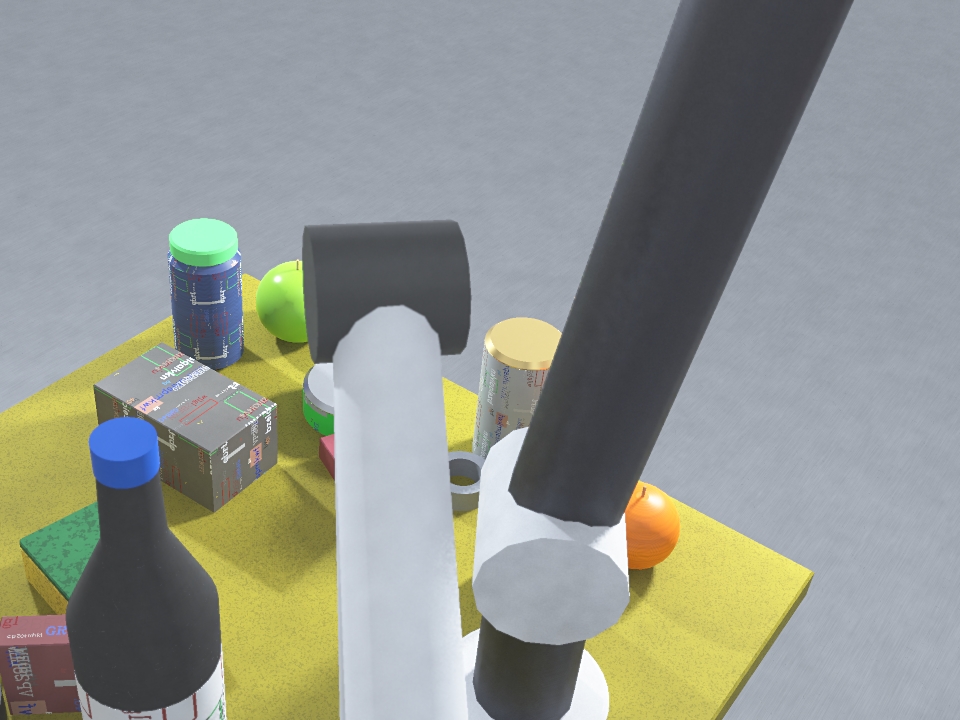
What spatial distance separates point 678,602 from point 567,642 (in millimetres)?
239

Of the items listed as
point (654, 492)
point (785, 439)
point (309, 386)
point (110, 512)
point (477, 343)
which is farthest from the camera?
point (477, 343)

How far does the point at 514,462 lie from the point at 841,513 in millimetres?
1482

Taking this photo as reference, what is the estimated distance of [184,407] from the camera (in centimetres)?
92.6

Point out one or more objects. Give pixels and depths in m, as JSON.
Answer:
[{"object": "bottle", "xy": [142, 597], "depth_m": 0.580}]

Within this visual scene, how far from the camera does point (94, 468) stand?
54.6 cm

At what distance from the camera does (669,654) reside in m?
0.860

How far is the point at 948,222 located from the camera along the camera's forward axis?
2871mm

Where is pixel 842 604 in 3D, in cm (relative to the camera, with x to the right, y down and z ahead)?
(56.3, 38.0, 187.1)

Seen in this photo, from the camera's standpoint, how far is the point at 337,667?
2.707 ft

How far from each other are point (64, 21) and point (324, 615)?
2.888 meters

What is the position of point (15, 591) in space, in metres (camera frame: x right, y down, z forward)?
(-0.328, 0.164, 0.851)

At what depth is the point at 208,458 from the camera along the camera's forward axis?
2.937ft

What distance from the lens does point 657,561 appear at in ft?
2.951

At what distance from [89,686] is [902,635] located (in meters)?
1.506

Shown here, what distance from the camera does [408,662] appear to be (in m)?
0.405

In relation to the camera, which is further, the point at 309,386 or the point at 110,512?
the point at 309,386

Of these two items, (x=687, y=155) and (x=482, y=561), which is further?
(x=482, y=561)
